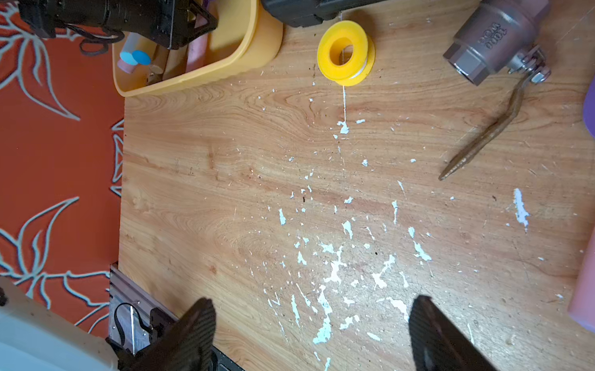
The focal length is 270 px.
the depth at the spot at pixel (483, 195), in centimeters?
It's about 23 centimeters away.
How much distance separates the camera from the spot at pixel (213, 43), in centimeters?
Roughly 42 centimeters.
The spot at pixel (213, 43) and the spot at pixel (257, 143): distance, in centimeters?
The distance is about 18 centimeters.
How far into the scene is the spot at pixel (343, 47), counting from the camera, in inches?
Depth: 11 inches.
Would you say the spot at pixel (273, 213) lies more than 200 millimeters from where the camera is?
yes
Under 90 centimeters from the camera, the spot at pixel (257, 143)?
yes
